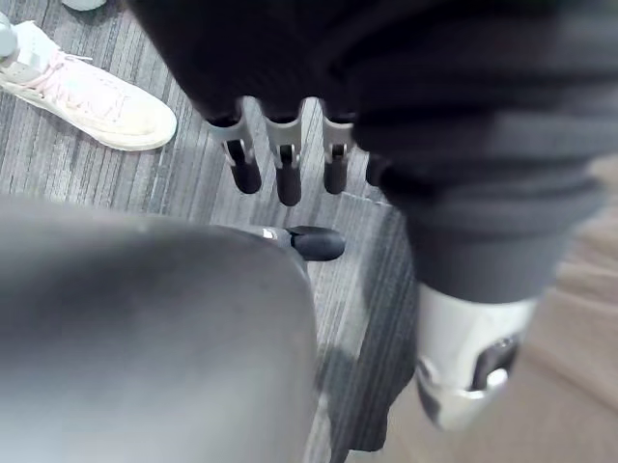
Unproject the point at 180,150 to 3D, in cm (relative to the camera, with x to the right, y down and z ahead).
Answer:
(-25.8, -17.1, 54.7)

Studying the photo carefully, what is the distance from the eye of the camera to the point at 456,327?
0.234 feet

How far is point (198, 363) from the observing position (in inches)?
3.46

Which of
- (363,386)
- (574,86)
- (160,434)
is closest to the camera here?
(574,86)

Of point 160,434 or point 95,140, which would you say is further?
point 95,140

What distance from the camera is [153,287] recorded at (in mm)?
87

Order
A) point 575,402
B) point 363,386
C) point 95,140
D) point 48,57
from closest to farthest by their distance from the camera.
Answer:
point 575,402 → point 48,57 → point 95,140 → point 363,386

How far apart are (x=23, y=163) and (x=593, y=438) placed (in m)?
0.85

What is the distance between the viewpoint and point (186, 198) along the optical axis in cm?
55.8

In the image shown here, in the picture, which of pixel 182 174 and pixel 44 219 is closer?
pixel 44 219

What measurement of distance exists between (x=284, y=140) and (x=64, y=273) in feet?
0.33

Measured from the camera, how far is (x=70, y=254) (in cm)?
7.6

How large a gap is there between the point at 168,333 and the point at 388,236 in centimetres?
55.2

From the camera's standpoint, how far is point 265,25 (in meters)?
0.06

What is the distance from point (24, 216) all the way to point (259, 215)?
1.631 feet

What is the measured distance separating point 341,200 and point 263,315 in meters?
0.48

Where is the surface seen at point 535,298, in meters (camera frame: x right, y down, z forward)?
(0.048, 0.012, 0.065)

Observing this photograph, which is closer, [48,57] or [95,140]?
[48,57]

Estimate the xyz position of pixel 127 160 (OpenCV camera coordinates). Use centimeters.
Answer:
(-35.1, -15.1, 54.0)

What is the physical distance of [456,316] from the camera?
0.229 feet

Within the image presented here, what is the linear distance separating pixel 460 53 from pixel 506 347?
0.07 m

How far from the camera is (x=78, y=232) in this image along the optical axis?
8.2 centimetres

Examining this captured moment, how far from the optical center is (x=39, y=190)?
0.53 meters
